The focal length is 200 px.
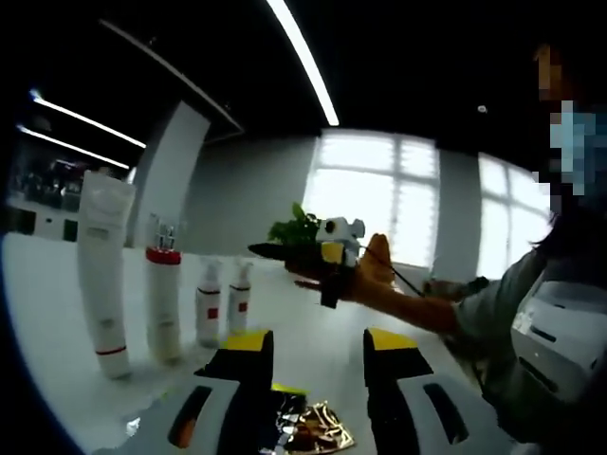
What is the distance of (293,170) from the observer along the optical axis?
2719mm

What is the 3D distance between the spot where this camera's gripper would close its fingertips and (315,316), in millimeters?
380

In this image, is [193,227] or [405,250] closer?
[405,250]

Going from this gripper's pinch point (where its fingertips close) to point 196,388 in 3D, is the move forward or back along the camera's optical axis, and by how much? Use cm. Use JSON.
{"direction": "back", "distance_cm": 7.7}

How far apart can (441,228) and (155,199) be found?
361.3cm

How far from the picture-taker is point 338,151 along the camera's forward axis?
8.559ft

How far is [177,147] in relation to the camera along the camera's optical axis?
213.4cm

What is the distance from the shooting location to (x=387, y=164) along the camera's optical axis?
2.382m

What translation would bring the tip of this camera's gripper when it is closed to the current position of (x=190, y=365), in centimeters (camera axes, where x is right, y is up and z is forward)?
(-14.3, -9.8, 4.4)

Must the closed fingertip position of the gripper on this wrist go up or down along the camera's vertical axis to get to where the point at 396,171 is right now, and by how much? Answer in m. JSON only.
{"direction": "up", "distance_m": 0.925}

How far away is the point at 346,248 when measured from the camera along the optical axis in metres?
0.299

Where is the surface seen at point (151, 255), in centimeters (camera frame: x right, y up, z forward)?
(-22.1, -2.2, 20.7)

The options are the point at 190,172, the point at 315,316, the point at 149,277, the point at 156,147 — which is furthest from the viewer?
the point at 190,172

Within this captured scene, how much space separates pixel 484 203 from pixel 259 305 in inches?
108.88

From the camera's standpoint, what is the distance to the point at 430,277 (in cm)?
202.2

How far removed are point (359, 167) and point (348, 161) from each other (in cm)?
18.0

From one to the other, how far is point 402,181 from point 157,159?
3.209 metres

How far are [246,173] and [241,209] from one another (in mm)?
600

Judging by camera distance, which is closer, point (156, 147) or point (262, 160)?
point (156, 147)

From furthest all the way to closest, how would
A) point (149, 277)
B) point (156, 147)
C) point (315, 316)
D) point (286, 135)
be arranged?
point (286, 135) → point (156, 147) → point (315, 316) → point (149, 277)

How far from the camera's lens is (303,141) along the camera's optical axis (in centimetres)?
275.0

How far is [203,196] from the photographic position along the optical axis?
313.0 cm

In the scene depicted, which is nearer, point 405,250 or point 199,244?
point 405,250

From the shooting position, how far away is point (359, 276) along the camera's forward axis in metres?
0.314

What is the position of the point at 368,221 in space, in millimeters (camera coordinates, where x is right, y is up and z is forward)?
(657, 215, 2374)

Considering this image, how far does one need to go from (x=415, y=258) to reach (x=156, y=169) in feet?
11.333

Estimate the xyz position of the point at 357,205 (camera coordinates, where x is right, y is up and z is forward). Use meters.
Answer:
(0.532, 0.421, 2.439)
